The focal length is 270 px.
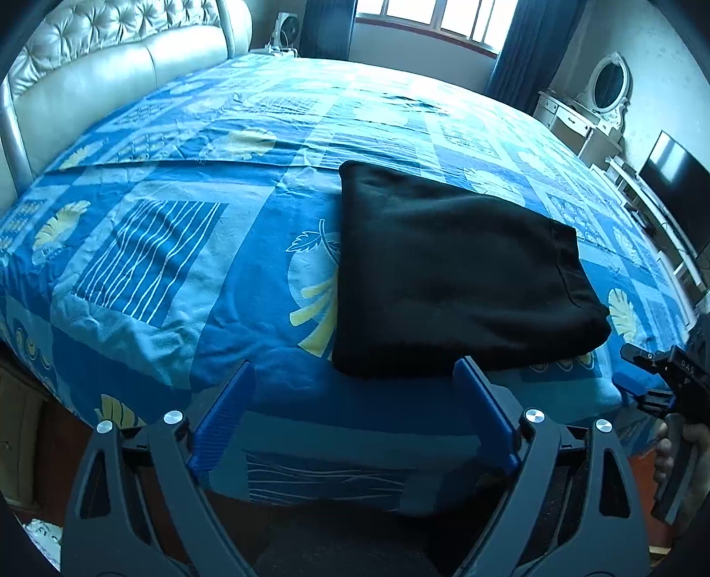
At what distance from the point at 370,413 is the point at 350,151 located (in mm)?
361

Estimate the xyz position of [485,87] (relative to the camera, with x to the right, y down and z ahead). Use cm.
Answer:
(142.0, -217.4, 212.6)

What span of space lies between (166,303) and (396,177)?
0.26 m

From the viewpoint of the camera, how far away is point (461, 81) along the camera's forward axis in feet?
7.08

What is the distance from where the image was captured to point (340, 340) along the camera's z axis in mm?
171

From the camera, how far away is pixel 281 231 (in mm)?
257

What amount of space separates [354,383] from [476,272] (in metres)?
0.14

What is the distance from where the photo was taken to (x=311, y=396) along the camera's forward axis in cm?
17.2

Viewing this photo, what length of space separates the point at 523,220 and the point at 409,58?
2915 millimetres

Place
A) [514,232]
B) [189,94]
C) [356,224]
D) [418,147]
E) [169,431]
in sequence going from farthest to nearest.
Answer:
[189,94], [418,147], [514,232], [356,224], [169,431]

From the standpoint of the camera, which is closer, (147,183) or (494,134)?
(147,183)

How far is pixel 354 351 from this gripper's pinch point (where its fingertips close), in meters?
0.04

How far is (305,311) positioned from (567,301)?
0.26 m

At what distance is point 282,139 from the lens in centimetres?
38.8

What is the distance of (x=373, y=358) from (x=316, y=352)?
44 mm

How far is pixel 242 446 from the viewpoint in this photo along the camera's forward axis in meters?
0.17

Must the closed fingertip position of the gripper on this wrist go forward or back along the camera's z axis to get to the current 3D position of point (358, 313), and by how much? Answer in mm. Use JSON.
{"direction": "forward", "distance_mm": 53}

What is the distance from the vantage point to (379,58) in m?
2.08

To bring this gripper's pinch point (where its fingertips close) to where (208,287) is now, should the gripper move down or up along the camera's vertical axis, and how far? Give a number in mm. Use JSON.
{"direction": "up", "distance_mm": 35}

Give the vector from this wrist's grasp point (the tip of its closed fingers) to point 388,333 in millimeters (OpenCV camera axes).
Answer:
(23, -5, 48)

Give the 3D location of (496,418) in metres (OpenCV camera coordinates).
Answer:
(0.048, 0.044, 0.076)

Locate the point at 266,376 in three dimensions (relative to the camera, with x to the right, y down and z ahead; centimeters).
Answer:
(-6.0, 6.0, 17.3)

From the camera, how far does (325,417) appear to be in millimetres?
168

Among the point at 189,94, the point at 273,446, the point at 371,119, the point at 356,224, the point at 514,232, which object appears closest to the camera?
the point at 273,446

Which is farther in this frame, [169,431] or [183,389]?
[183,389]

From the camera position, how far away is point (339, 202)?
0.30 metres

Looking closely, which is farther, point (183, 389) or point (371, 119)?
point (371, 119)
